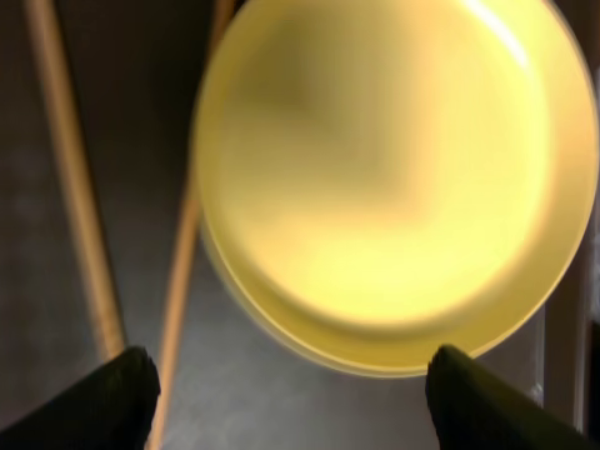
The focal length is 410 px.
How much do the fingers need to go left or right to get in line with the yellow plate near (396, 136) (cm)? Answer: About 5 centimeters to the right, I think.
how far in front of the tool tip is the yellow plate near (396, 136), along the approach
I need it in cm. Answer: Still 12 centimeters.
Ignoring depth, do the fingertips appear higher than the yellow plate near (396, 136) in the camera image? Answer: No.
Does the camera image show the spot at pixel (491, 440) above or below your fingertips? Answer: The spot at pixel (491, 440) appears below the fingertips in the camera image.
